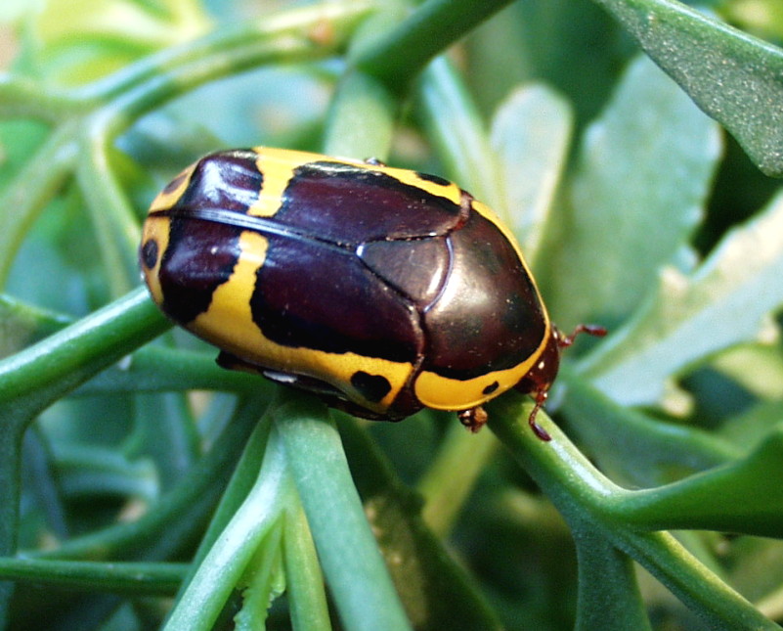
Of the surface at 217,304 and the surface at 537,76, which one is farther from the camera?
the surface at 537,76
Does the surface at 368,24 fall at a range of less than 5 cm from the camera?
no
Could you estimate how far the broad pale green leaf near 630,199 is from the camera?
roughly 7.6 cm
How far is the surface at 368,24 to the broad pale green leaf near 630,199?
roughly 2.0 cm
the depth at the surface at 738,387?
roughly 8.4 cm
